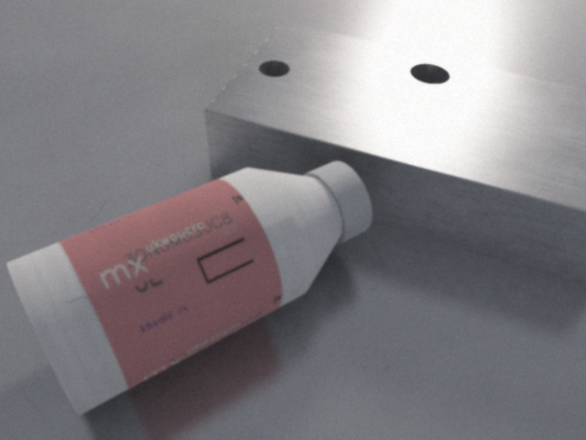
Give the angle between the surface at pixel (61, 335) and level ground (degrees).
39
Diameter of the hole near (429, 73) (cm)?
2.0
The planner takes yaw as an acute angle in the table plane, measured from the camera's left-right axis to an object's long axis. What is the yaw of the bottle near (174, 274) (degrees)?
34
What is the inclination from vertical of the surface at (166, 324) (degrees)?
25
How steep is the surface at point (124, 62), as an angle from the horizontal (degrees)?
0
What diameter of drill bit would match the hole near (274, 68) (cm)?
1.5
